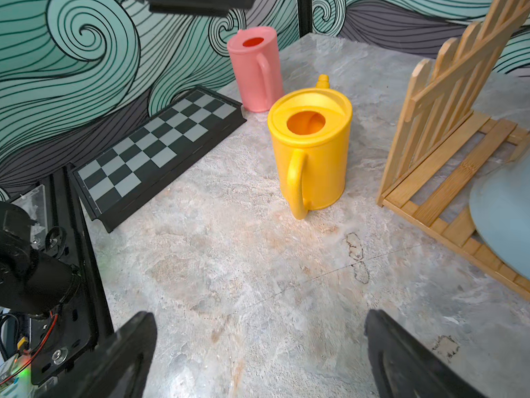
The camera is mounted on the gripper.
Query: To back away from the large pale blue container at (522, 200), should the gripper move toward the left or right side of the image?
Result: left
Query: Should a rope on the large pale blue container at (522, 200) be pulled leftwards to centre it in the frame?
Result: yes
